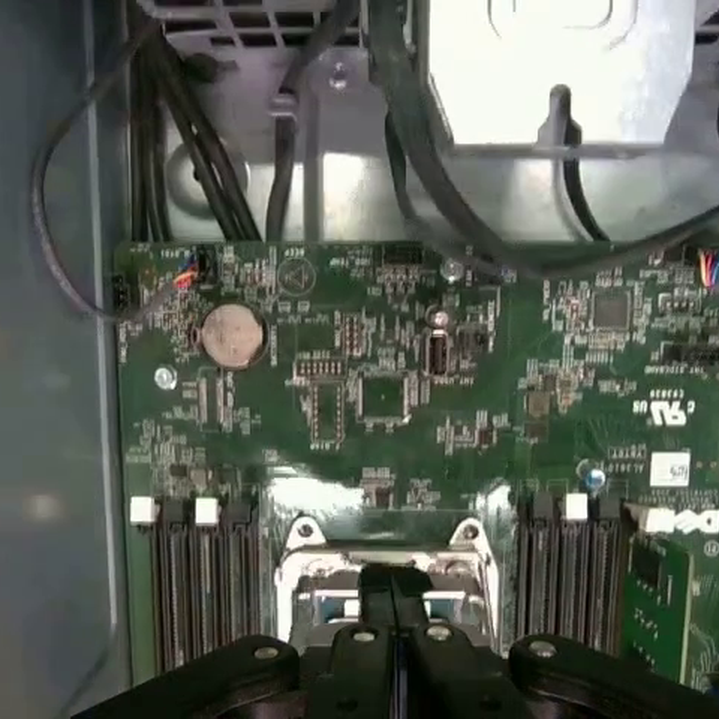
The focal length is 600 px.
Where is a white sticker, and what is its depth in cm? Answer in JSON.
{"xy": [668, 465], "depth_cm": 19.8}
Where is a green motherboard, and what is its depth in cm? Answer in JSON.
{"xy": [385, 393], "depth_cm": 19.7}
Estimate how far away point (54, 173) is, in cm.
16.2
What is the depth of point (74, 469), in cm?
17.6
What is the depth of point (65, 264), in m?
0.170
